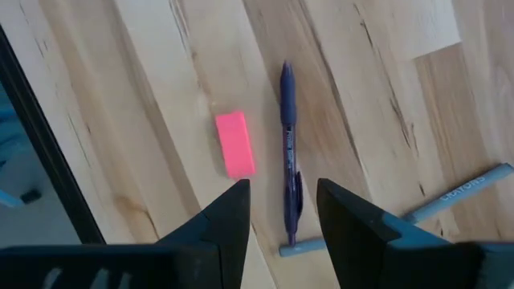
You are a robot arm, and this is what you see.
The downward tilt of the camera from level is 78°.
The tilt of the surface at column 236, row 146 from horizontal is 2°.
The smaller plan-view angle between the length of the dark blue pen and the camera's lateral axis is 87°.
